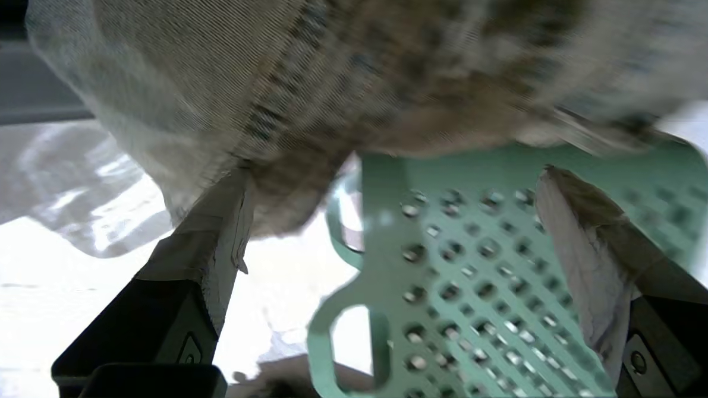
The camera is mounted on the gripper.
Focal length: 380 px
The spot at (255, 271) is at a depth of 26 inches.
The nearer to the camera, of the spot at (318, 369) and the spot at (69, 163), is the spot at (318, 369).
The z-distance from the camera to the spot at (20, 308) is 28 inches.
